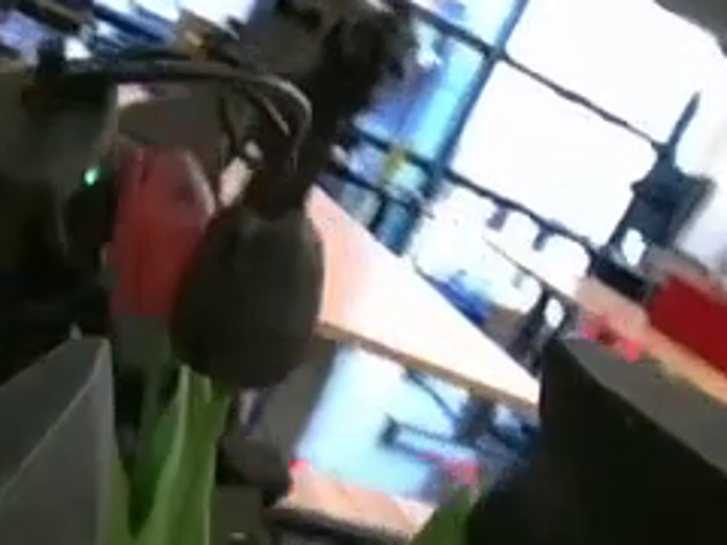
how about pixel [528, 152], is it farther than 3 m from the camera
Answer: yes
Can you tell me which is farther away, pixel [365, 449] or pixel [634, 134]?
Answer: pixel [634, 134]
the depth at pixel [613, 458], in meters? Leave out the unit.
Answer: 0.09
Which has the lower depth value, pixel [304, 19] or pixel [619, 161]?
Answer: pixel [304, 19]
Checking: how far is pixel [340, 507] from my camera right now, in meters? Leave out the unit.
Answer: 0.93
